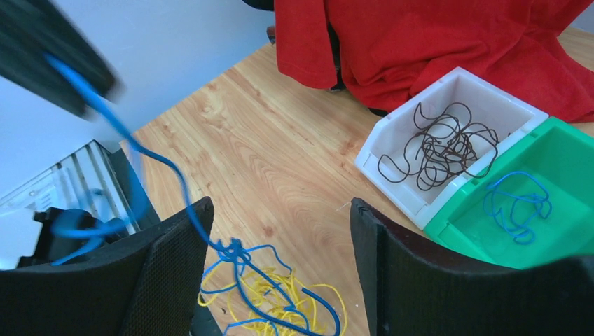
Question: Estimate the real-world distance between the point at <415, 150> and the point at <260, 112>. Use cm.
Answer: About 26.5cm, straight-line.

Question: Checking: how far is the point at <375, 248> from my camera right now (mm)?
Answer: Depth: 104mm.

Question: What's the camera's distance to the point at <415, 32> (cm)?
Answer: Roughly 40.8cm.

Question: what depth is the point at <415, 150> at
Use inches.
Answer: Maybe 16.4in.

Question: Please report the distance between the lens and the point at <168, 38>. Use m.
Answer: About 0.545m.

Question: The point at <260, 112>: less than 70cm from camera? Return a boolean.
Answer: True

